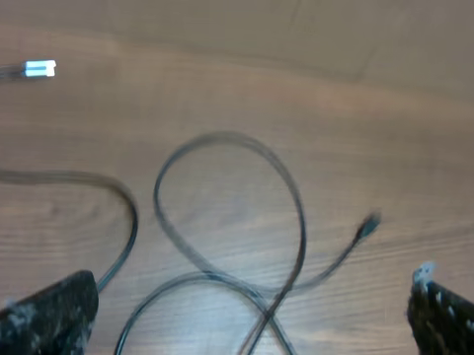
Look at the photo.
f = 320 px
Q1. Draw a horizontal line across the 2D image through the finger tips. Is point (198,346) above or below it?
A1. In the 2D image, point (198,346) is below the finger tips.

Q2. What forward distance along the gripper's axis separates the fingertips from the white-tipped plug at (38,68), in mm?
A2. Roughly 321 millimeters ahead of the tips.

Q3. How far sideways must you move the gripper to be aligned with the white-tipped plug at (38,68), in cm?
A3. Around 25.9 centimeters left.

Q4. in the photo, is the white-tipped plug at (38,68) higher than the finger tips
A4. Yes.

